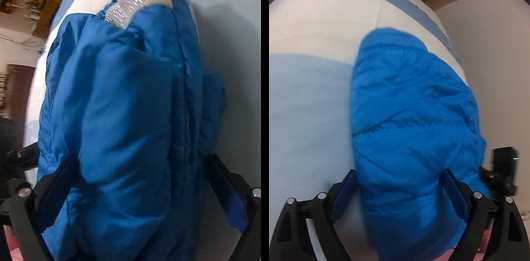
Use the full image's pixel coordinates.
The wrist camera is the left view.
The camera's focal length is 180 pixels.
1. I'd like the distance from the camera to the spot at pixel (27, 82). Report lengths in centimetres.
The depth is 238.8 cm.
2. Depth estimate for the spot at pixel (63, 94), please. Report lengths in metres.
Depth: 0.106 m.
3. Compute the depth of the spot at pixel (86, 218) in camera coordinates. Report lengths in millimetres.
Estimated at 95 mm.
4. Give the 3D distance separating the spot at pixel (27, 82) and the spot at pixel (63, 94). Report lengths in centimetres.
Somewhere around 287.6 cm.
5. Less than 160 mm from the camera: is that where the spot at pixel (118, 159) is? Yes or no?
yes
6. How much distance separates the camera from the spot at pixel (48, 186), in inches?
The camera is 3.1 in from the spot at pixel (48, 186).
